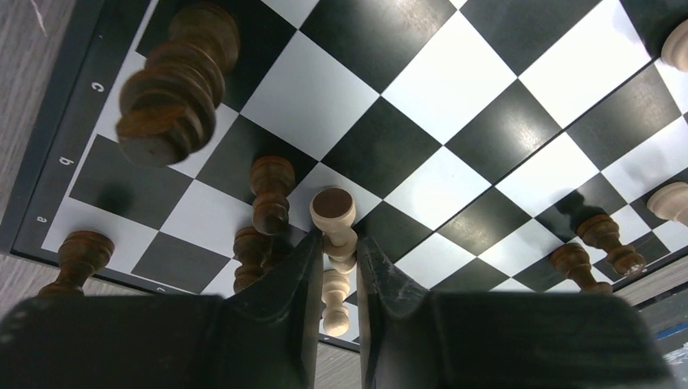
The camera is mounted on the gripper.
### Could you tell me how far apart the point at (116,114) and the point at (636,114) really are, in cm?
17.7 centimeters

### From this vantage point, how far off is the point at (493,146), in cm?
12.9 centimeters

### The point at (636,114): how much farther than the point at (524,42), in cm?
2.2 centimeters

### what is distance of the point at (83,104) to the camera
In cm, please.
10.2 centimeters

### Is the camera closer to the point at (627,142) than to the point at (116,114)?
No

